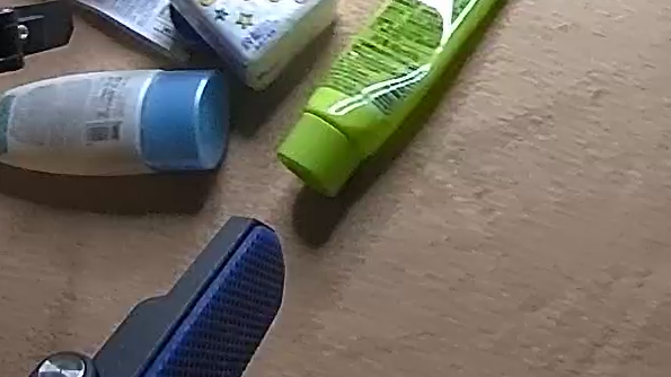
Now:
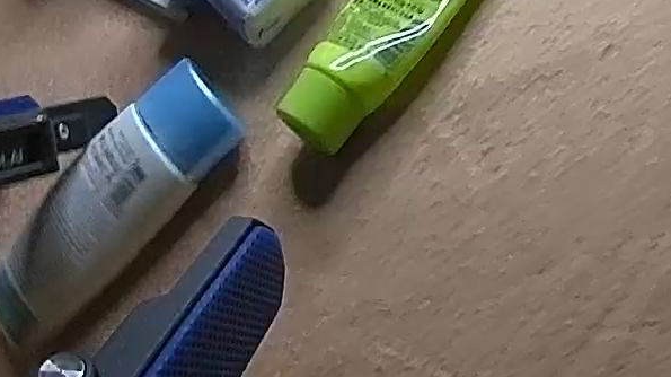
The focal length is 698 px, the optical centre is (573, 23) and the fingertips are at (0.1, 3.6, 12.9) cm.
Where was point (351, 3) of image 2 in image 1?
[348, 49]
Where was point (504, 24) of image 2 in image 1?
[497, 69]
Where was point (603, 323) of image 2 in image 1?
[594, 357]
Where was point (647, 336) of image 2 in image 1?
[636, 370]
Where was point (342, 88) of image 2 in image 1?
[340, 133]
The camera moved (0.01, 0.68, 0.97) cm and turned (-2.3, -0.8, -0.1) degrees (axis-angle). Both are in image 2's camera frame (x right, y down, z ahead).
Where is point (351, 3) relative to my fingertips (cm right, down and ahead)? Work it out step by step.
Same point in image 1: (348, 49)
Lens distortion: small
Without the rotation = (348, 49) rotated by (2.3, 0.8, 0.1) degrees = (359, 21)
Parallax in y = 21 - 3 = 18 px
Pixels from centre = 21 - 23 = -2 px
Depth = (focal length · move down - pixels from centre · move ahead) / parallax = (698 · 0.68 - (-2) · 0.97) / 18 = (474.64 - (-1.94)) / 18 = 476.58 / 18 = 26.5 cm
Right of the camera ≈ -8.8 cm
Down from the camera ≈ -0.8 cm
From the fingertips = (right, down, depth) - fingertips = (-8.8, -0.8, 26.5) - (0.1, 3.6, 12.9) = (-8.9, -4.4, 13.6) cm
Would the fingertips close on that exact spot? no
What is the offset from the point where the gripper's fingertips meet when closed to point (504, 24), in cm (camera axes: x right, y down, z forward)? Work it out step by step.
Same point in image 1: (497, 69)
Lens distortion: small
Without the rotation = (497, 69) rotated by (2.3, 0.8, 0.1) degrees = (507, 41)
Parallax in y = 41 - 24 = 17 px
Pixels from centre = 41 - 23 = 18 px
Depth = (focal length · move down - pixels from centre · move ahead) / parallax = (698 · 0.68 - 18 · 0.97) / 17 = (474.64 - 17.46) / 17 = 457.18 / 17 = 26.9 cm
Right of the camera = (x - centre x) · depth / focal length = (504 - 573) · 26.9 / 698 = -2.7 cm
Down from the camera = (y - centre y) · depth / focal length = (24 - 23) · 26.9 / 698 = 0.0 cm
From the fingertips = (right, down, depth) - fingertips = (-2.7, 0.0, 26.9) - (0.1, 3.6, 12.9) = (-2.8, -3.6, 14.0) cm
Would the fingertips close on that exact spot? no
